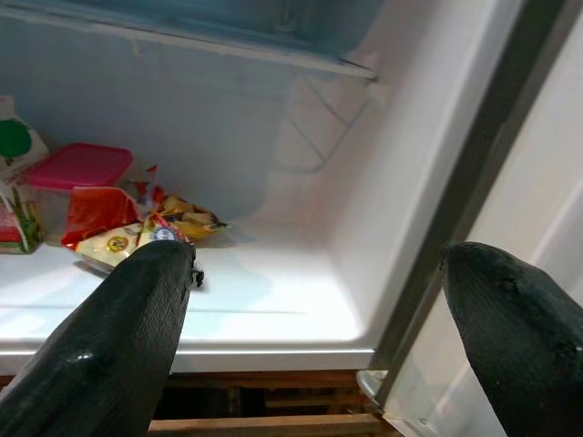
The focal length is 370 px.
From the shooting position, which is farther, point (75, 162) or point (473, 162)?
point (75, 162)

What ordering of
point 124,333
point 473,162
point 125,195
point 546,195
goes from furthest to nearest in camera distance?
point 125,195 > point 473,162 > point 546,195 > point 124,333

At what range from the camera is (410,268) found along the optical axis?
0.836 ft

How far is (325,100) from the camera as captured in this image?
1.260 feet

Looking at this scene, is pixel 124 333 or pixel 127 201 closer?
pixel 124 333

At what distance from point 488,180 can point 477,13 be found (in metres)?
0.092

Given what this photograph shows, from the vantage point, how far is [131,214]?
297mm

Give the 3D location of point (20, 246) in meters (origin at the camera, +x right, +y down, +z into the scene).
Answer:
(-0.221, 0.024, 0.295)

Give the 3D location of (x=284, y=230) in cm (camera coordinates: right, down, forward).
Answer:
(-0.8, 1.7, 41.2)

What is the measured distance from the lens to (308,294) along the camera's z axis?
1.079 feet

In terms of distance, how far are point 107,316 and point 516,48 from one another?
0.710 ft

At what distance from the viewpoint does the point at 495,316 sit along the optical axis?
7.5cm

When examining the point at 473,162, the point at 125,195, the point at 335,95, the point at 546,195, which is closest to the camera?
the point at 546,195

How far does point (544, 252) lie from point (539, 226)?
1.2 cm

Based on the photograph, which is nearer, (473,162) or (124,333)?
(124,333)

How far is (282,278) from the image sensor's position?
34.3cm

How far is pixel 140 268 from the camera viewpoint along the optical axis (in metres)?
0.075

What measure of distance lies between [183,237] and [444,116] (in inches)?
8.33

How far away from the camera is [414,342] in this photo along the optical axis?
243 mm

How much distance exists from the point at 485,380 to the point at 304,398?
25.3cm

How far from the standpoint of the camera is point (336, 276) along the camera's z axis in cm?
34.6

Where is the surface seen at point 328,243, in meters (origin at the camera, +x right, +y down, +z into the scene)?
(0.038, 0.029, 0.381)

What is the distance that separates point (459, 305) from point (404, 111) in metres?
0.199
